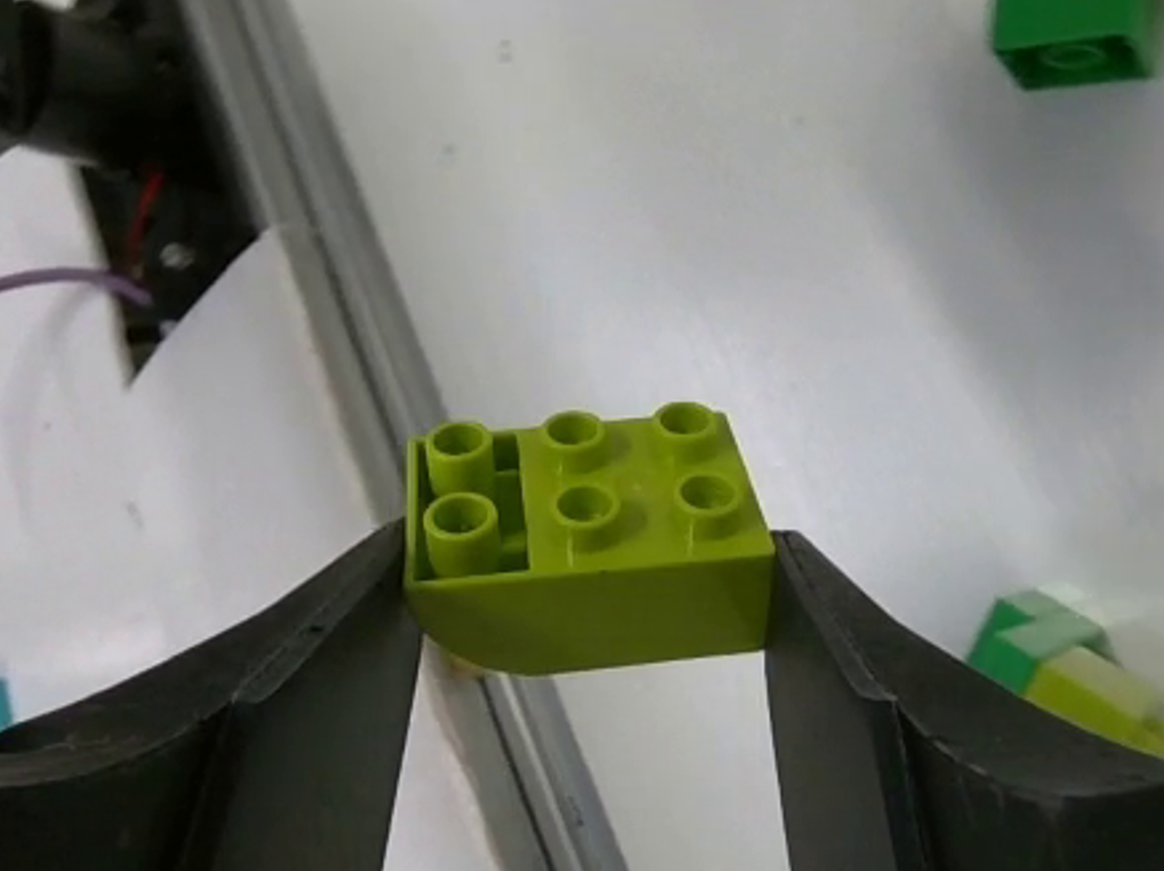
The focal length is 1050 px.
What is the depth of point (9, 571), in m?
0.55
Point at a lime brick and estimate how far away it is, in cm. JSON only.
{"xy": [576, 544], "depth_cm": 13.2}
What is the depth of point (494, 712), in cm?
35.6
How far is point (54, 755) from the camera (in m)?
0.07
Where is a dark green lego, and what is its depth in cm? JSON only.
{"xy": [1074, 22], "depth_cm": 23.0}
